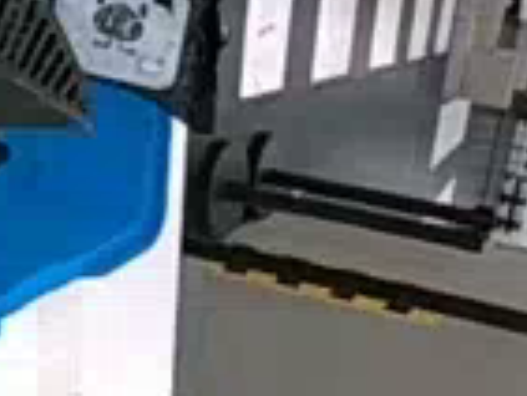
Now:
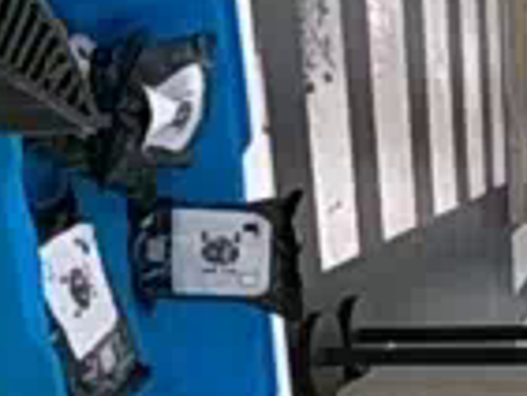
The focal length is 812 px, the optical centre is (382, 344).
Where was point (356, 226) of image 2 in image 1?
[285, 57]
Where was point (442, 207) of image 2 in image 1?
[378, 60]
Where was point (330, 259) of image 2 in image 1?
[250, 87]
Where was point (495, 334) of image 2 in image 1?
[405, 205]
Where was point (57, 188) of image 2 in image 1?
out of view
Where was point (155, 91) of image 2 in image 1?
out of view
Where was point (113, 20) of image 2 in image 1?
out of view
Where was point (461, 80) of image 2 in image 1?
out of view
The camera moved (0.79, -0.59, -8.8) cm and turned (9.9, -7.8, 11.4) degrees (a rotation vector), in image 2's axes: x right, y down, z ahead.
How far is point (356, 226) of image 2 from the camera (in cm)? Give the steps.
Same point in image 1: (285, 57)
Lens distortion: small
Without the rotation = (285, 57) rotated by (-9.9, 7.8, -11.4) degrees = (359, 221)
Parallax in y = 221 - 226 = -5 px, too small to triangulate
Depth ≈ 329.2 cm
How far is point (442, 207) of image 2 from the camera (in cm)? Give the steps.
Same point in image 1: (378, 60)
Lens distortion: small
Without the rotation = (378, 60) rotated by (-9.9, 7.8, -11.4) degrees = (446, 204)
Parallax in x = 446 - 442 = 4 px, too small to triangulate
Depth ≈ 466.4 cm
